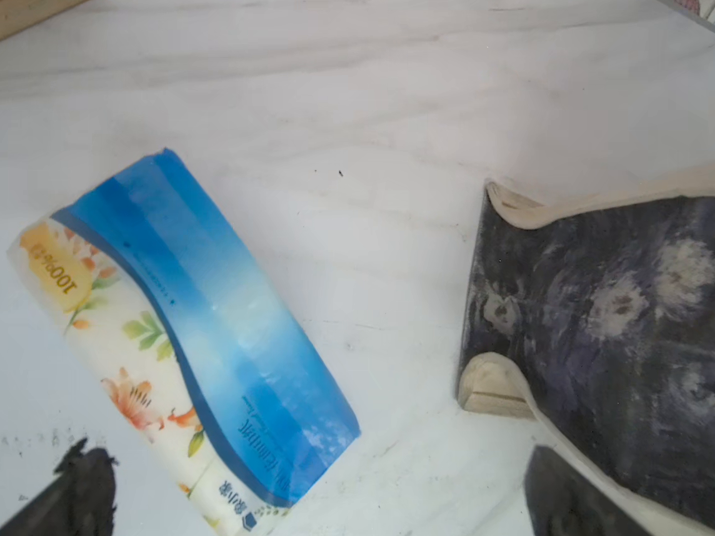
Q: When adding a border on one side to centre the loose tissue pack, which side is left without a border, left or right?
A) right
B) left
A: A
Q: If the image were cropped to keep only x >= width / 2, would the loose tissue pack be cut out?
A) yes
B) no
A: A
